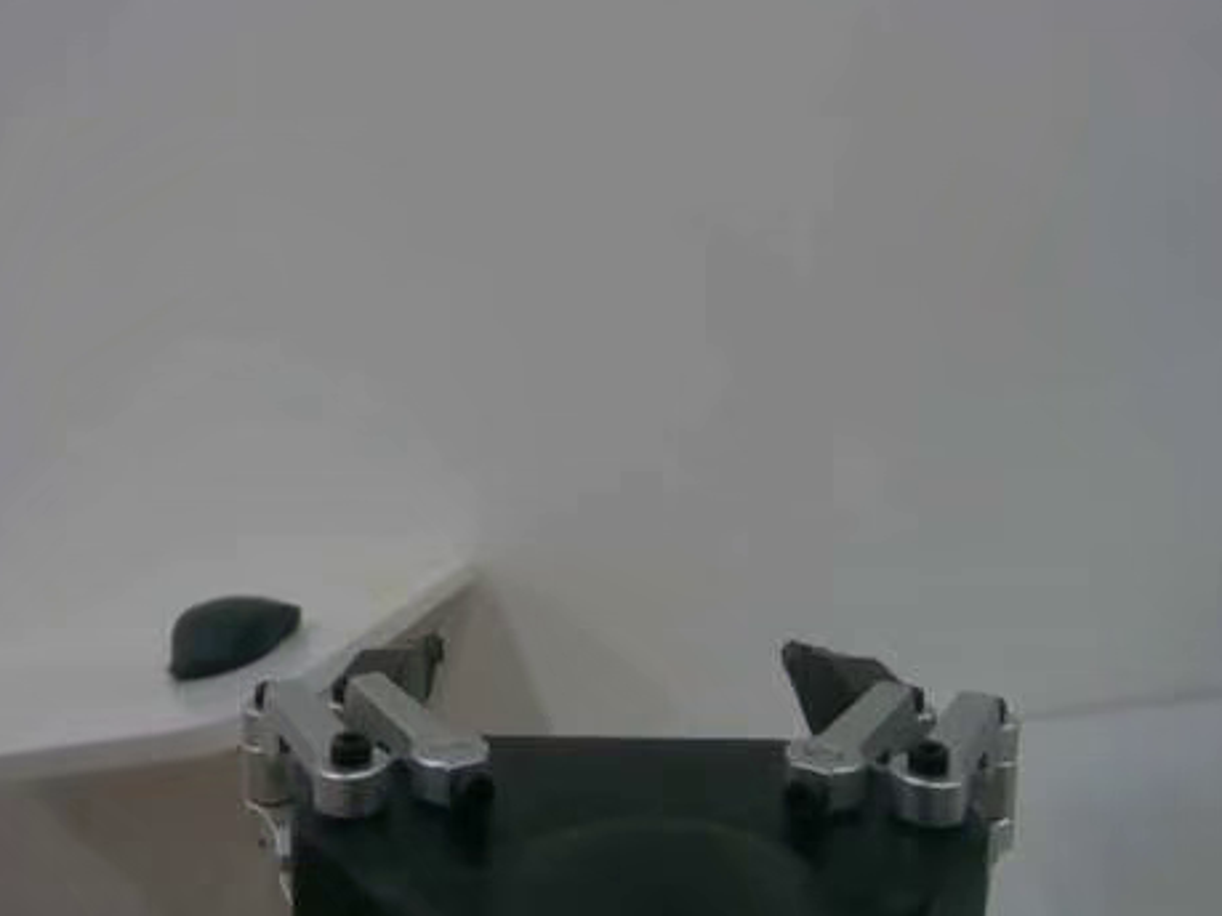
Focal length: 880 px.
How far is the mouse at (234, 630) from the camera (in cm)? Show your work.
Physical size ≈ 8.4 cm
Edge pixels: (171, 649), (299, 612)
Apparent size = √((299 - 171)² + (649 - 612)²) = 133 px
Depth = focal length · physical size / apparent size = 880 · 8.4 / 133 = 55.6 cm
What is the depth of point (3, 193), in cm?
78.7
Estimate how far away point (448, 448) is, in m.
0.74
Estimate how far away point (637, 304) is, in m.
0.69
